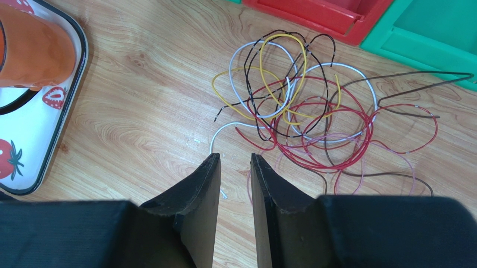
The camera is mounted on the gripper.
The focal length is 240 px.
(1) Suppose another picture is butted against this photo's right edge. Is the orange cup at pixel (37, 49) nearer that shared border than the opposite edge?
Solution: no
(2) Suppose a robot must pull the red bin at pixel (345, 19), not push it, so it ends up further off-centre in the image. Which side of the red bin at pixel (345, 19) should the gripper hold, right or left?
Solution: right
